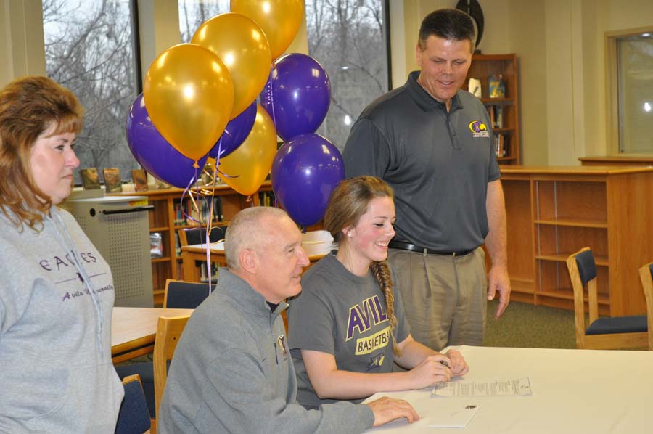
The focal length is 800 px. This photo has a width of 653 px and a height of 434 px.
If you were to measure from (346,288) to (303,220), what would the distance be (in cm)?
89

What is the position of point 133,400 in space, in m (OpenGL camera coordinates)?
(-0.52, -0.49, -2.14)

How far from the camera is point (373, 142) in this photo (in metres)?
3.05

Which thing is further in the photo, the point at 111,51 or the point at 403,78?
the point at 403,78

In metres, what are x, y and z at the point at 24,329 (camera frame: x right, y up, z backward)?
(-0.61, -0.23, -1.61)

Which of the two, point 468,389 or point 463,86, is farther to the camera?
point 463,86

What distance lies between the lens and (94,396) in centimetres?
173

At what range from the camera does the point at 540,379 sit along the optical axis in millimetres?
2279

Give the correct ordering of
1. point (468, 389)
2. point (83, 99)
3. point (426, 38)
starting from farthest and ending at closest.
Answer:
point (83, 99), point (426, 38), point (468, 389)

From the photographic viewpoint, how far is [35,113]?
5.42 feet

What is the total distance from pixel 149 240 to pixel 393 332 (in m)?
5.40

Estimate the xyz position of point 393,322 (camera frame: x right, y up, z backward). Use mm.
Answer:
(223, -350, -2641)

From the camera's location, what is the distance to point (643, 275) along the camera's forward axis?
12.5 ft

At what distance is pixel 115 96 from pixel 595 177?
522 centimetres

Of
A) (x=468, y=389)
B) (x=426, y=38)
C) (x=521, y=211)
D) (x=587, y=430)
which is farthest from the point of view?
(x=521, y=211)

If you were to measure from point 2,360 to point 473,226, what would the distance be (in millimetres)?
2007

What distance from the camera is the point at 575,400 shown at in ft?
6.83

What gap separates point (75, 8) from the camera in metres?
8.52

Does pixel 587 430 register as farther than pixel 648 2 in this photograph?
No

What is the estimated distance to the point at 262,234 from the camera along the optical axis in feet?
6.81

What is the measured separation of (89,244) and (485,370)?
48.7 inches

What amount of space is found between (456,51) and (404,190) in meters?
0.56

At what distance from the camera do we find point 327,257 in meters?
2.63
